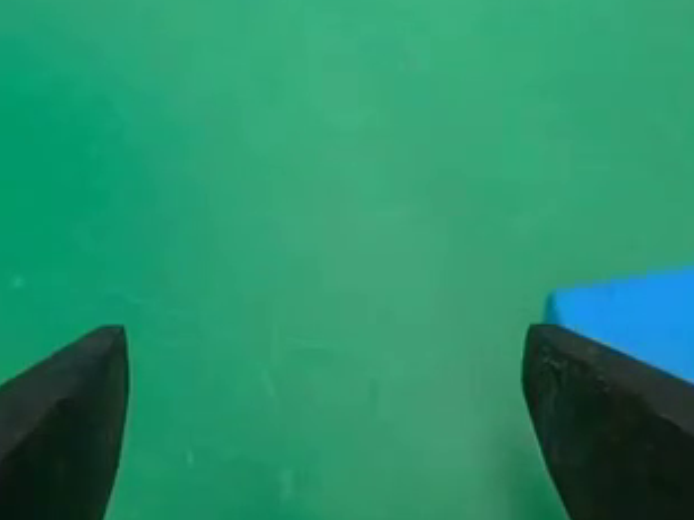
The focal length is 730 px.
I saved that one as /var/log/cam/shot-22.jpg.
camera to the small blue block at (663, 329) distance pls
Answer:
134 mm
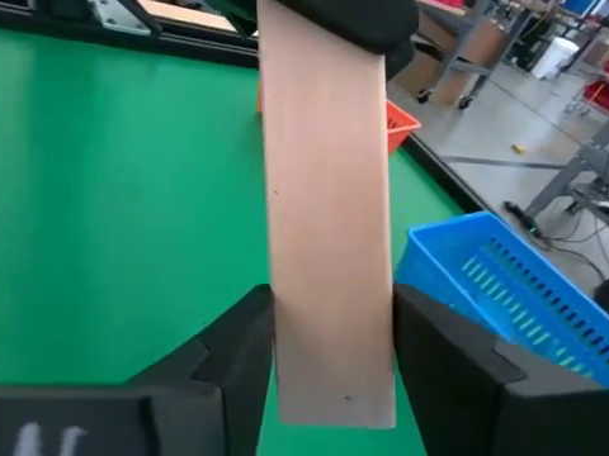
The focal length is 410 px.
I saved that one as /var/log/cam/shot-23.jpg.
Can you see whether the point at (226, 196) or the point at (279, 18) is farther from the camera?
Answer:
the point at (226, 196)
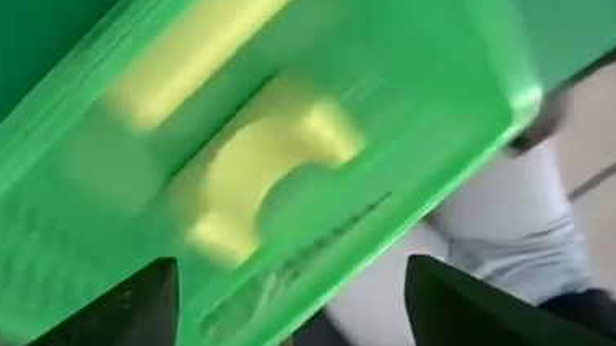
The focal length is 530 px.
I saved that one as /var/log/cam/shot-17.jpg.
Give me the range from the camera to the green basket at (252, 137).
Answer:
176 mm
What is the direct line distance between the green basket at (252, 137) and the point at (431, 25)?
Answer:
66 mm
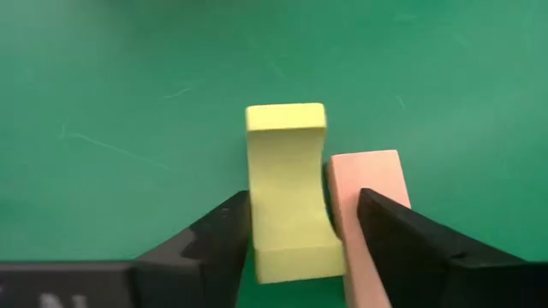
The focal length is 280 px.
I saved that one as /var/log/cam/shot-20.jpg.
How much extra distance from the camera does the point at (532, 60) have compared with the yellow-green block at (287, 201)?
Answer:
38 mm
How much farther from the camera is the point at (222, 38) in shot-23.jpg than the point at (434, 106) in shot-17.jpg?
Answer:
339 mm
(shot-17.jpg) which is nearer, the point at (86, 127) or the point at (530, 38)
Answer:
the point at (86, 127)
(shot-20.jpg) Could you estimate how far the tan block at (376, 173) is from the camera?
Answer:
107 mm
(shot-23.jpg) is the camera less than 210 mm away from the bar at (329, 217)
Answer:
yes
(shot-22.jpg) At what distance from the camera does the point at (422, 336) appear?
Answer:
153 mm
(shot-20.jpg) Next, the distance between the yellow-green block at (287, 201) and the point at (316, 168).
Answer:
17 mm
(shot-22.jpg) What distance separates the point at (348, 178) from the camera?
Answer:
174 mm
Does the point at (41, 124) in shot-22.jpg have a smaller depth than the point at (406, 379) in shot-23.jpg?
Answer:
no
